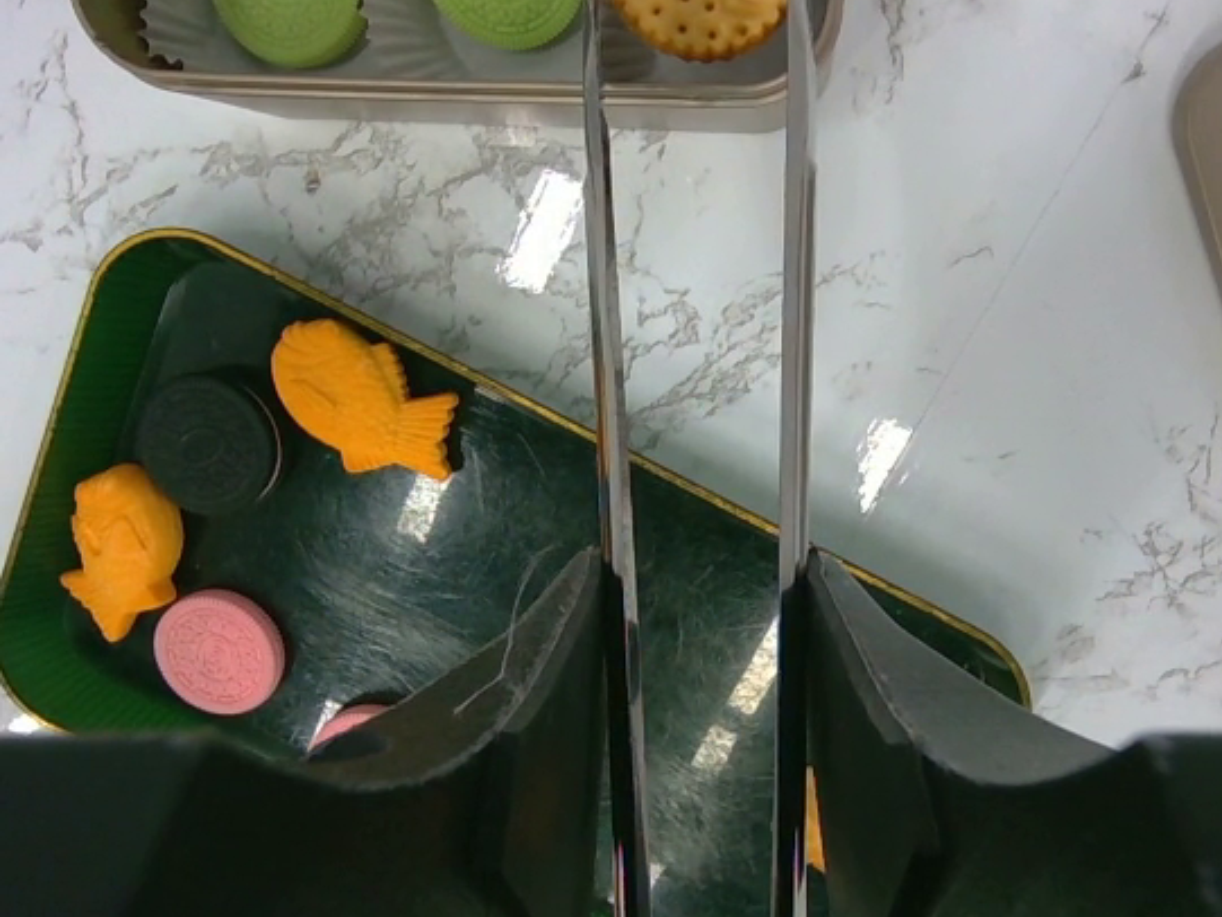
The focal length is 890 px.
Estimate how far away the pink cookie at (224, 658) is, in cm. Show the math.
True span ~ 4.3 cm
Opposite edges: (185, 599), (255, 705)
Span in the image = sqrt((255 - 185)**2 + (705 - 599)**2) = 127 px
Depth = focal length * true span / span in the image = 890 * 4.3 / 127 = 30.1 cm
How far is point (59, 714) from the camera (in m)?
0.300
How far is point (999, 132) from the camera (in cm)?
25.2
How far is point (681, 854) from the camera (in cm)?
31.2
